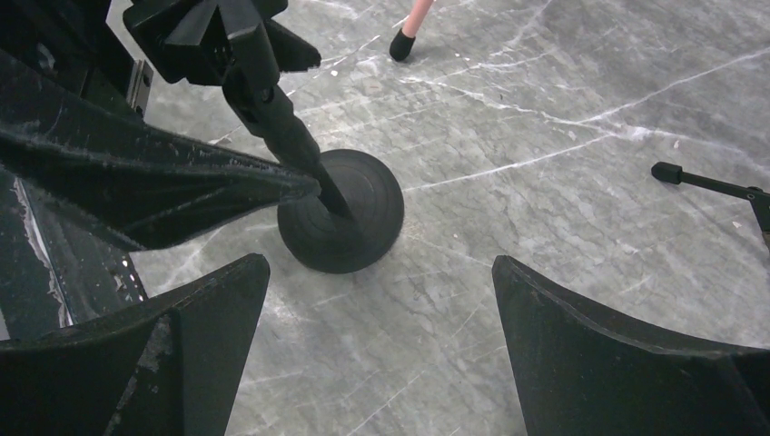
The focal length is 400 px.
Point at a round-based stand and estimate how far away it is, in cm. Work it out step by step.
Location: (335, 247)
Edge pixels: (304, 264), (384, 165)
Size in the image = sqrt((384 - 304)^2 + (264 - 165)^2) = 127 px
Actual size ≈ 10.9 cm
Depth = focal length * actual size / size in the image = 400 * 10.9 / 127 = 34.3 cm
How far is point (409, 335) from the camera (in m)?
0.31
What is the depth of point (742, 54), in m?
0.35
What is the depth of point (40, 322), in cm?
34.5
